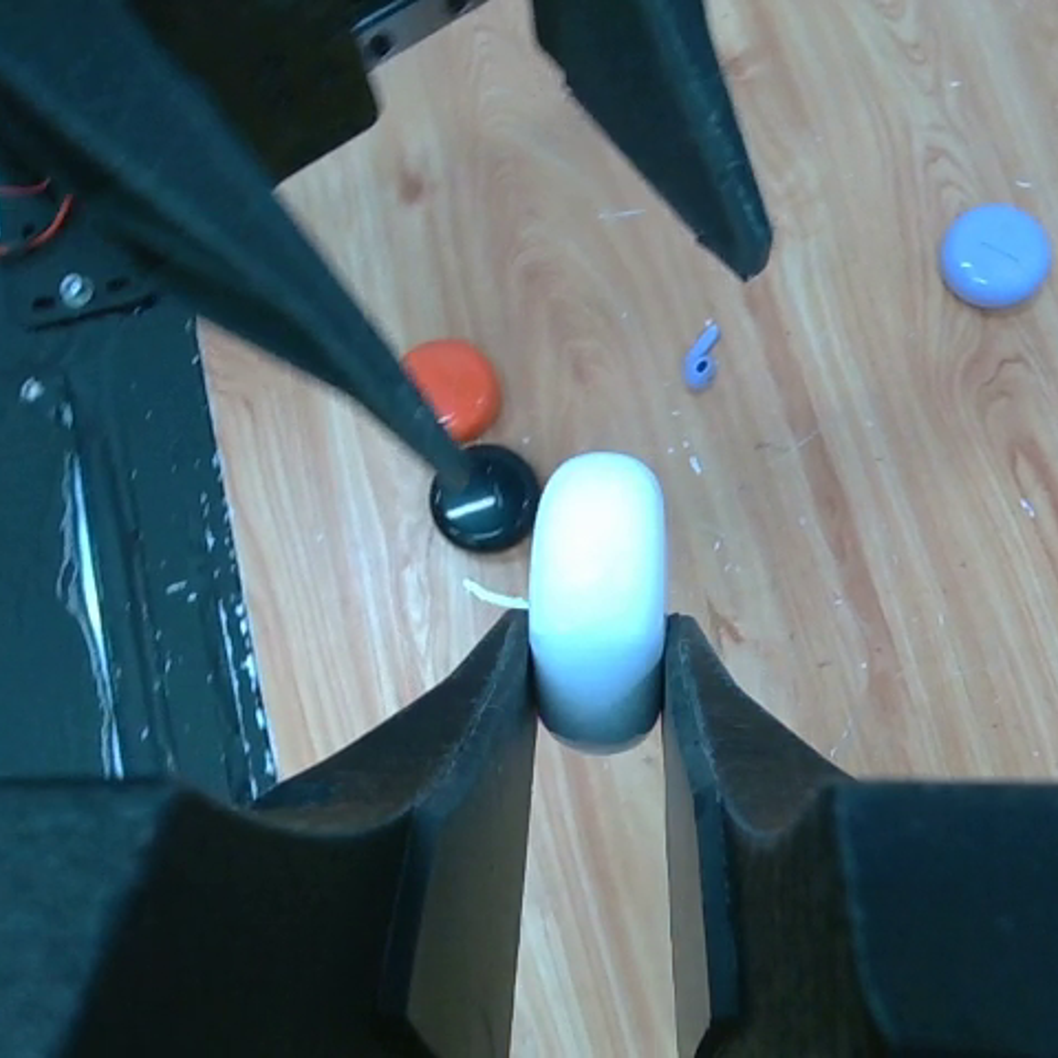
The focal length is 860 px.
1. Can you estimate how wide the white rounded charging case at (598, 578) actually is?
0.8 inches
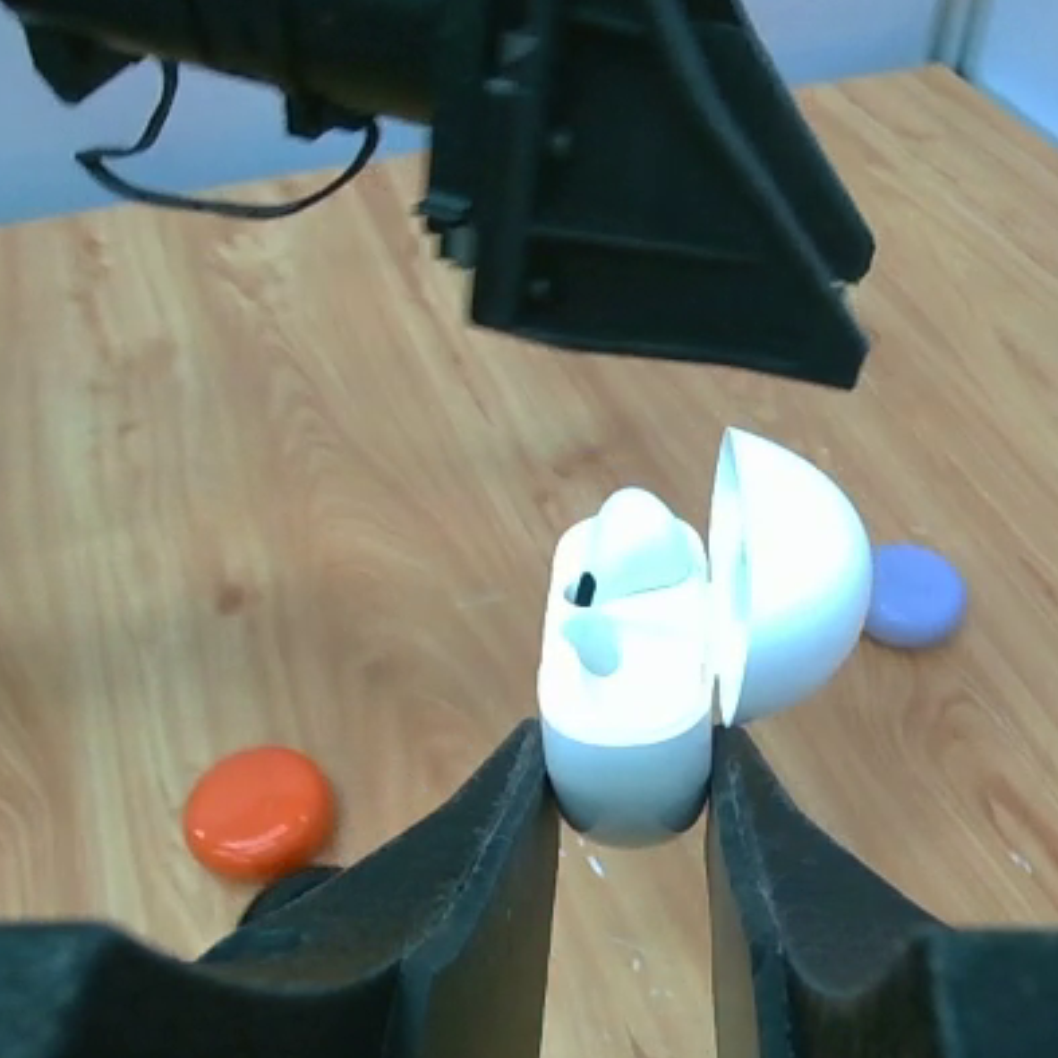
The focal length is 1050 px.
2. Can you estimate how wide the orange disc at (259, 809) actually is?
1.9 inches
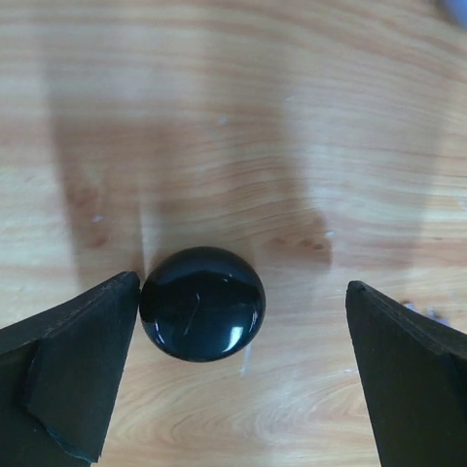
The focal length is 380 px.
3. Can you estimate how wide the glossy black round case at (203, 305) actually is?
1.9 inches
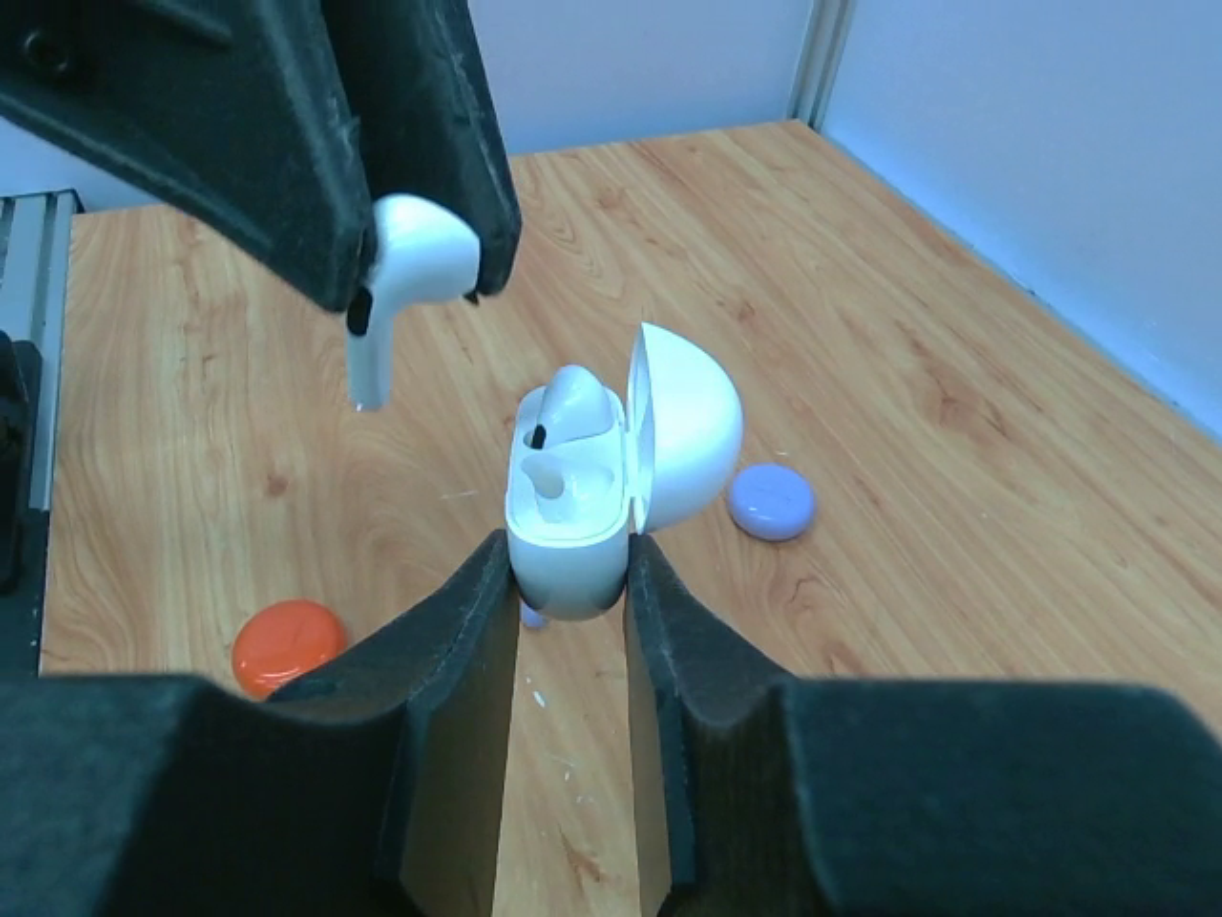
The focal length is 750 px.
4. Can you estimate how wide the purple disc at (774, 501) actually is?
1.9 inches
